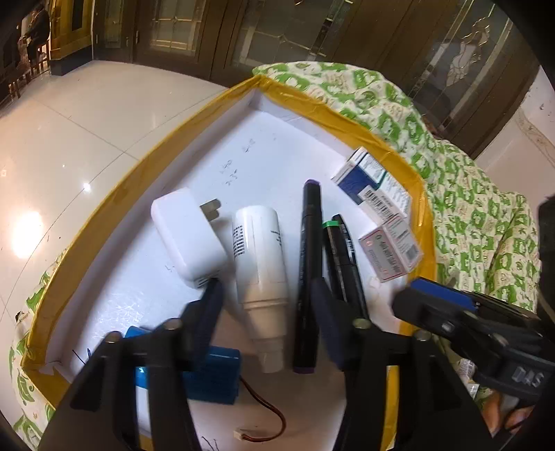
Q: Of the point at (x=386, y=199) and the white bottle at (x=259, y=256), which lies nearer to the camera?
A: white bottle at (x=259, y=256)
Q: Which is further into the scene, the point at (x=125, y=277) or the blue battery pack at (x=211, y=375)?
A: point at (x=125, y=277)
Q: How far does the camera sit from the white plug adapter at (x=187, y=236) in meters?
A: 0.096
Q: How far is the blue battery pack at (x=211, y=375) away from the white plug adapter at (x=187, y=236) in meters?
A: 0.072
